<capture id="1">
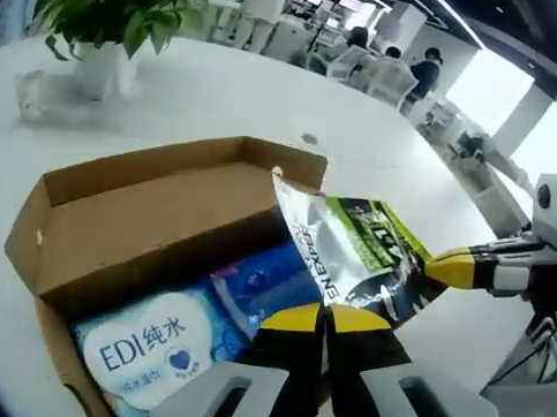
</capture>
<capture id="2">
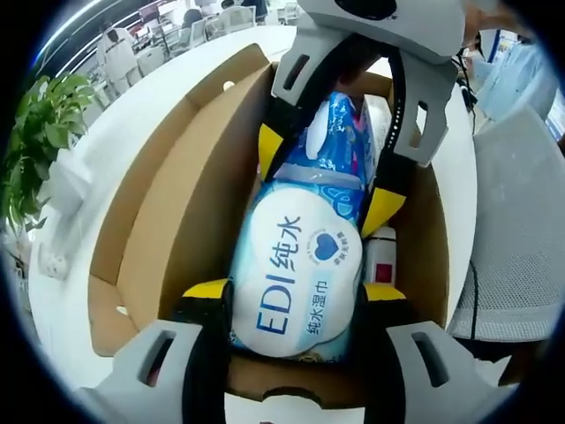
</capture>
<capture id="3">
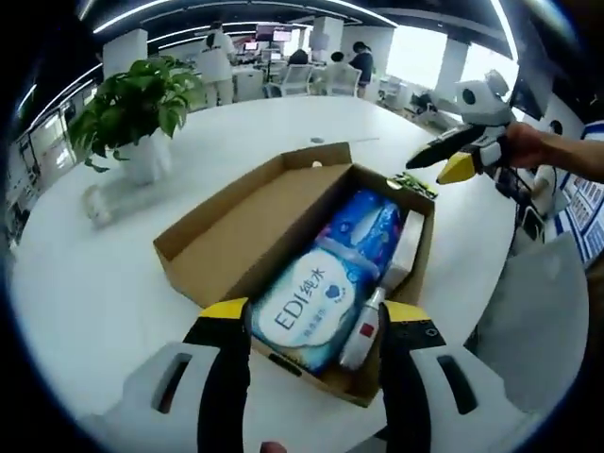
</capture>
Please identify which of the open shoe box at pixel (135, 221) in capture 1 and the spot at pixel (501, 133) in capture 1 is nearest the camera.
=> the open shoe box at pixel (135, 221) in capture 1
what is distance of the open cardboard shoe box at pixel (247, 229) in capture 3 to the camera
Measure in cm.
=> ~24 centimeters
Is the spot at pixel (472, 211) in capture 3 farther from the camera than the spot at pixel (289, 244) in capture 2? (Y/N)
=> Y
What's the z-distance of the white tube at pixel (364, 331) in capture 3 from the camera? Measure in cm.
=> ~19 centimeters
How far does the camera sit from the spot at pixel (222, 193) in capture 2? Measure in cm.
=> ~13 centimeters
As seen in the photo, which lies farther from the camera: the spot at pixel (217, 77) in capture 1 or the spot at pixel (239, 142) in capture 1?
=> the spot at pixel (217, 77) in capture 1
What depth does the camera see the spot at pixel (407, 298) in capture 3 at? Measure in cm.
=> ~19 centimeters
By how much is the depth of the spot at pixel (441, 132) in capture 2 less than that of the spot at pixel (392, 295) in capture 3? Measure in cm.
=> 16 centimeters
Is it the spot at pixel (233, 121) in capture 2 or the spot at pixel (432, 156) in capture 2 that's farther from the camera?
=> the spot at pixel (233, 121) in capture 2
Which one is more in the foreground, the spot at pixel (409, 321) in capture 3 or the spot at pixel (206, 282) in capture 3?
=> the spot at pixel (409, 321) in capture 3
